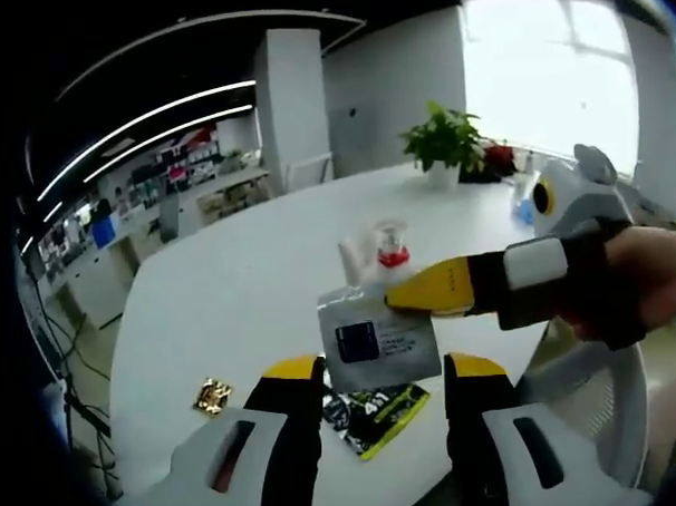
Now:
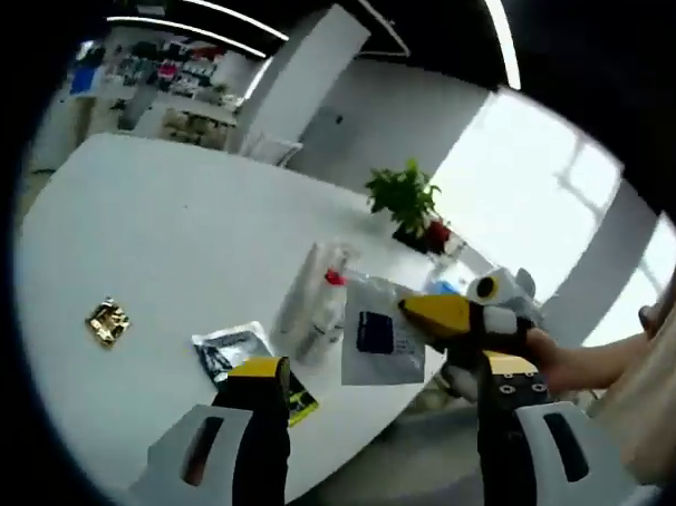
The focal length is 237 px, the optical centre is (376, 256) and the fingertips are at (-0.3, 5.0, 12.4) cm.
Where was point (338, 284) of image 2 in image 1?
[398, 264]
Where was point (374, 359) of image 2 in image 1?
[366, 366]
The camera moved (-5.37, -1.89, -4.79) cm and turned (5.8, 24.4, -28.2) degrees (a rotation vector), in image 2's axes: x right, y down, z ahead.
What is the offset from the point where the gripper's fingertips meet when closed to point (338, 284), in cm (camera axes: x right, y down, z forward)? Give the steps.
Same point in image 1: (398, 264)
Lens distortion: small
With the camera's turn undone = (398, 264) rotated by (-5.8, -24.4, 28.2) degrees = (285, 273)
Disparity in x = 285 - 338 = -53 px
Pixels from centre = 285 - 376 = -91 px
Depth = (focal length * move right - pixels from centre * move ahead) / disparity = (237 * (-5.37) - (-91) * (-4.79)) / (-53) = (-1272.69 - 435.89) / (-53) = -1708.58 / (-53) = 32.2 cm
Right of the camera = (x - centre x) * depth / focal length = (338 - 376) * 32.2 / 237 = -5.2 cm
Down from the camera = (y - centre y) * depth / focal length = (284 - 256) * 32.2 / 237 = 3.8 cm
Offset = (right, down, depth) - fingertips = (-5.2, 3.8, 32.2) - (-0.3, 5.0, 12.4) = (-4.9, -1.2, 19.8) cm
Between the fingers? no
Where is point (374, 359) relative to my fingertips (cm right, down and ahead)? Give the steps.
Same point in image 1: (366, 366)
Lens distortion: small
With the camera's turn undone = (366, 366) rotated by (-5.8, -24.4, 28.2) degrees = (182, 369)
Disparity in x = 182 - 374 = -192 px
Pixels from centre = 182 - 376 = -194 px
Depth = (focal length * move right - pixels from centre * move ahead) / disparity = (237 * (-5.37) - (-194) * (-4.79)) / (-192) = (-1272.69 - 929.26) / (-192) = -2201.95 / (-192) = 11.5 cm
Right of the camera ≈ -0.1 cm
Down from the camera ≈ 5.3 cm
Offset = (right, down, depth) - fingertips = (-0.1, 5.3, 11.5) - (-0.3, 5.0, 12.4) = (0.2, 0.3, -0.9) cm
Between the fingers? yes
